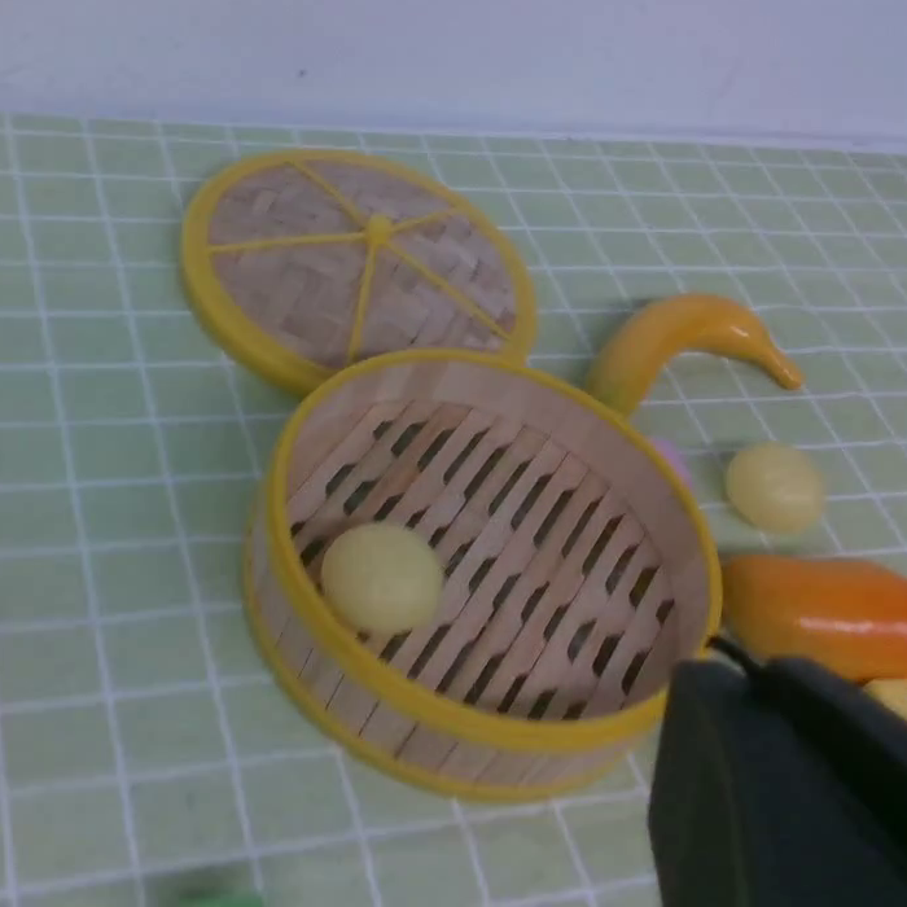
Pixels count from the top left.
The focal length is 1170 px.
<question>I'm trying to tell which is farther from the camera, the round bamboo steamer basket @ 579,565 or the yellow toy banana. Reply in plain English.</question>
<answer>Of the pair the round bamboo steamer basket @ 579,565 and the yellow toy banana, the one farther out is the yellow toy banana.</answer>
